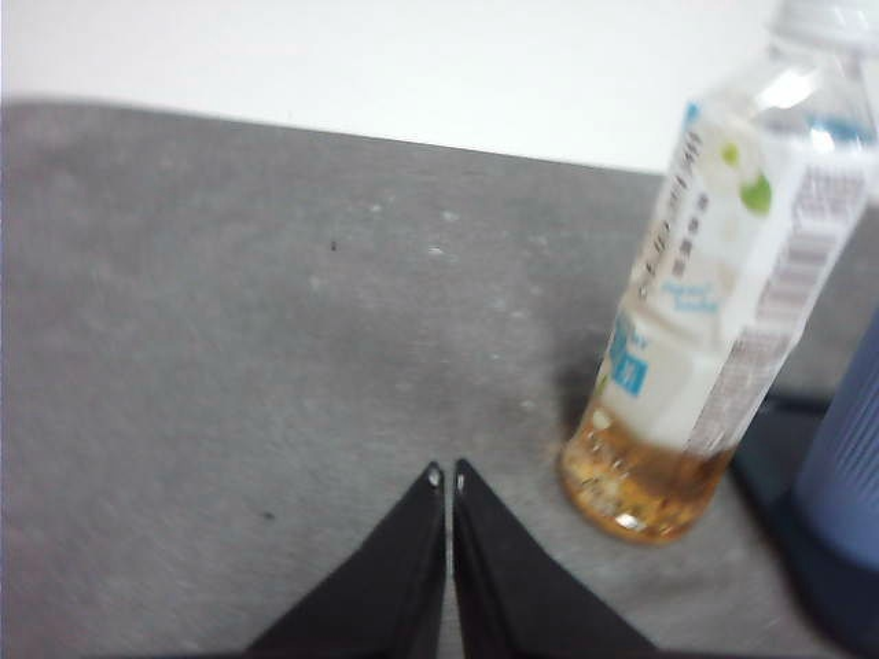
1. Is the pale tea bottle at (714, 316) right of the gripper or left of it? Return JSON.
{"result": "right"}
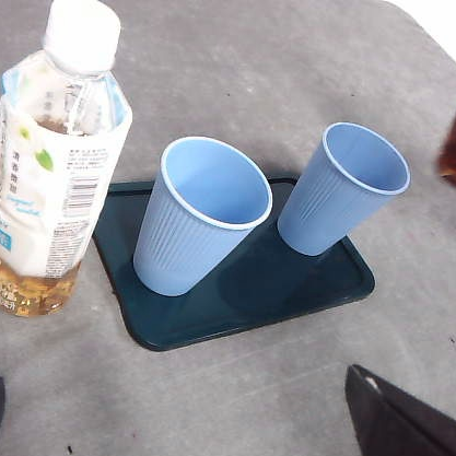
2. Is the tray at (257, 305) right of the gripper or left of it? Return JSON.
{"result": "right"}
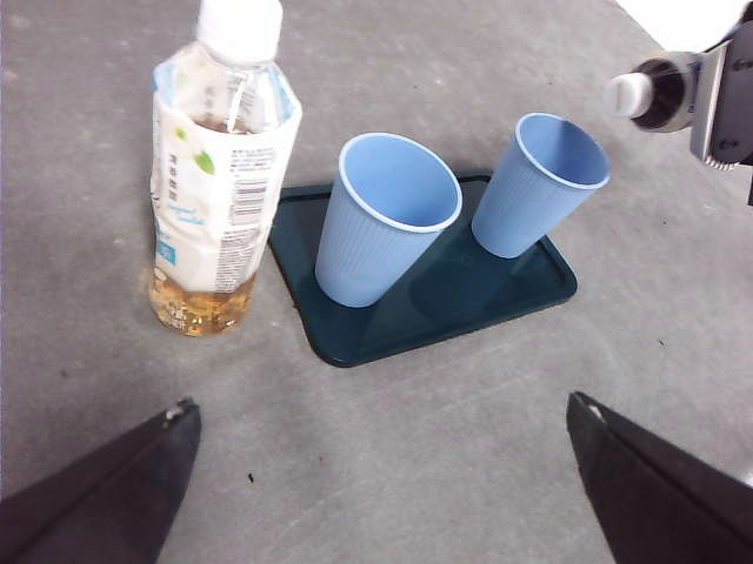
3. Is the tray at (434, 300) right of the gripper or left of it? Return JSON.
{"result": "right"}
